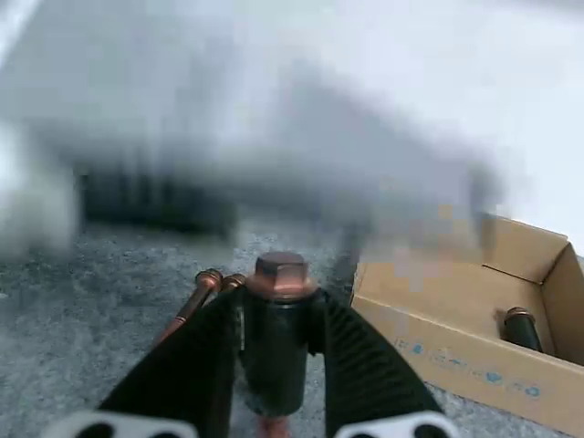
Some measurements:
Order the black sleeve @ (276, 350) and the point at (352, 419) by distance to the camera: which is closest? -> The point at (352, 419).
Order the point at (25, 276) and the point at (516, 375) by distance to the camera: which is closest? -> The point at (516, 375).
Order the point at (466, 340) and the point at (38, 285) by distance to the camera: which is closest? -> The point at (466, 340).
